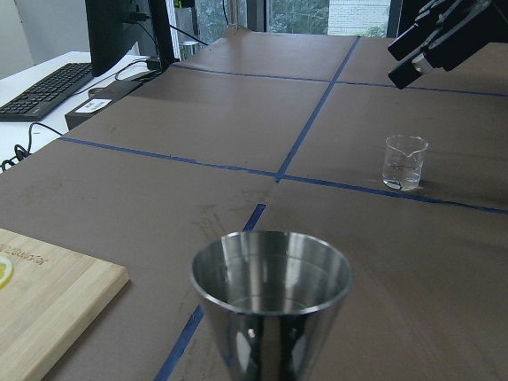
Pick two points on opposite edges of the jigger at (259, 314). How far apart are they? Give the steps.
Real size: about 5.0 cm
Edge pixels: (204, 314), (336, 314)
Apparent size = 336 - 204 = 132 px
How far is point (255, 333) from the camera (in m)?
0.146
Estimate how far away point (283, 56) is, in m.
1.058
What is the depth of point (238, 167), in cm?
60.1
